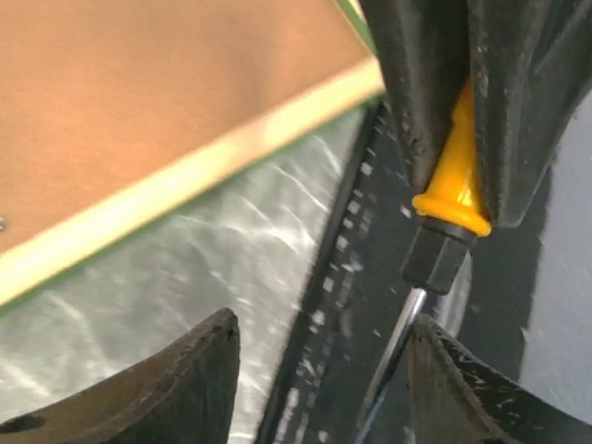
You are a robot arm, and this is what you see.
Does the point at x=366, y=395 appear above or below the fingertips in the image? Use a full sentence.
The point at x=366, y=395 appears below the fingertips in the image.
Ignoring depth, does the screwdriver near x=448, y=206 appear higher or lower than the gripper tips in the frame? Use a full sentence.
The screwdriver near x=448, y=206 is higher in the frame.
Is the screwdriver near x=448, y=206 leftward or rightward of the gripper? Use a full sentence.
For alignment with the screwdriver near x=448, y=206, the direction of travel is right.
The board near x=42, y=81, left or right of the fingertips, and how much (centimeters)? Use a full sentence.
The lateral shift required before the jaws line up with the board near x=42, y=81 is 11.5 cm to the left.
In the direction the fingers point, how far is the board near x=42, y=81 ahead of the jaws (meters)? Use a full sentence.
Counting only the direction the gripper points, the board near x=42, y=81 is ahead of the jaw tips by 0.112 m.
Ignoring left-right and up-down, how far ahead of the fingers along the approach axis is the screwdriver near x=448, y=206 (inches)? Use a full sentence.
In the pointing direction, the distance still to close between the jaws and the screwdriver near x=448, y=206 is 0.2 in.
